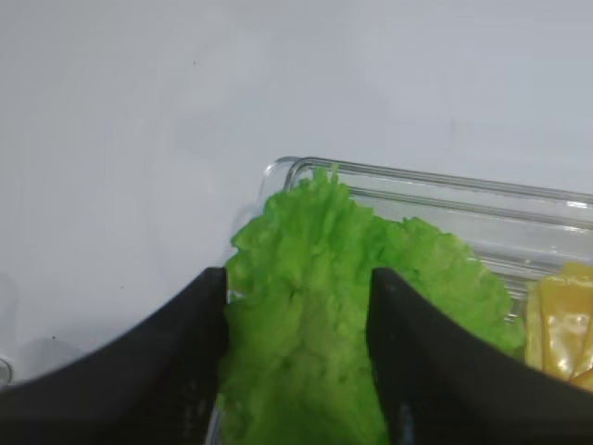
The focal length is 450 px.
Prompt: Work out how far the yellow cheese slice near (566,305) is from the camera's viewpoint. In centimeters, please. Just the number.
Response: 17.3

